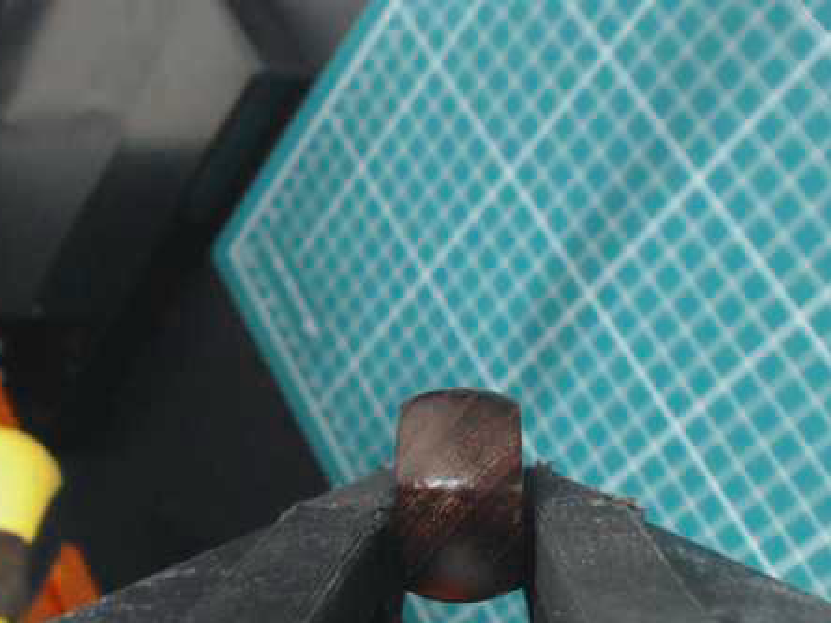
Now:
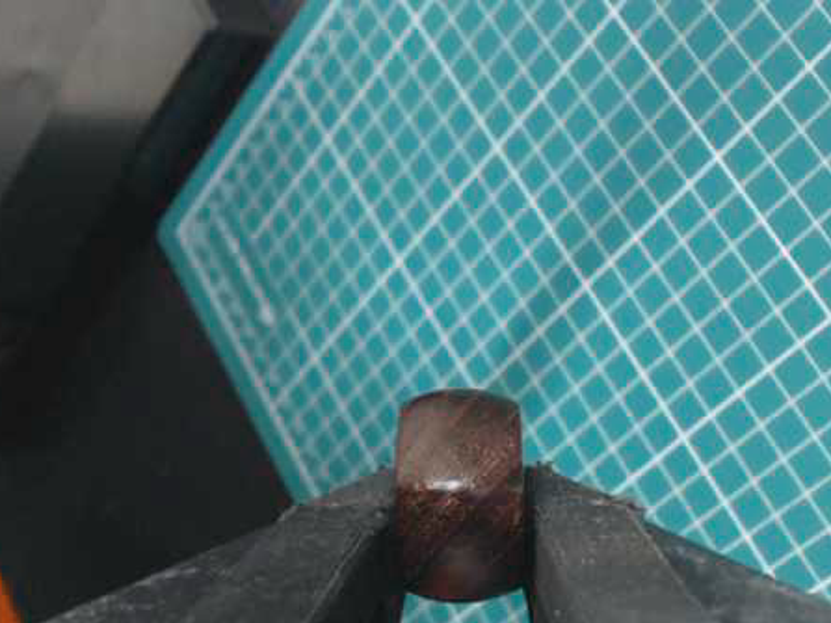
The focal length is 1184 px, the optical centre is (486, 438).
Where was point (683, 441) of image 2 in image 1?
[677, 432]
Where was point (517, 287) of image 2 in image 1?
[529, 296]
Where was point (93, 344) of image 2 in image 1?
[155, 358]
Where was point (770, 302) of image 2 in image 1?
[748, 303]
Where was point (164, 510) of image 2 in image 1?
[221, 507]
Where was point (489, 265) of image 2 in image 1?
[505, 277]
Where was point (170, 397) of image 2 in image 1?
[225, 403]
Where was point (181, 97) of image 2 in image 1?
[231, 132]
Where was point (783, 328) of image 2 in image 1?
[760, 327]
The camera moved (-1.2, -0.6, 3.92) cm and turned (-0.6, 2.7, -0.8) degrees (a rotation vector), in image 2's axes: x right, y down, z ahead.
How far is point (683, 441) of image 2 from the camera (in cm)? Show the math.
Match in image 1: (677, 432)
Lens distortion: small
Without the rotation = (677, 432) rotated by (0.6, -2.7, 0.8) degrees = (620, 422)
Disparity in x = 620 - 683 = -63 px
Pixels from centre = 620 - 486 = 134 px
Depth = (focal length * move right - pixels from centre * move ahead) / disparity = (1184 * (-1.2) - 134 * 3.92) / (-63) = (-1420.8 - 525.28) / (-63) = -1946.08 / (-63) = 30.9 cm
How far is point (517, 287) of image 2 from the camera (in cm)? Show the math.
Match in image 1: (529, 296)
Lens distortion: small
Without the rotation = (529, 296) rotated by (0.6, -2.7, 0.8) degrees = (475, 284)
Disparity in x = 475 - 517 = -42 px
Pixels from centre = 475 - 486 = -11 px
Depth = (focal length * move right - pixels from centre * move ahead) / disparity = (1184 * (-1.2) - (-11) * 3.92) / (-42) = (-1420.8 - (-43.12)) / (-42) = -1377.68 / (-42) = 32.8 cm
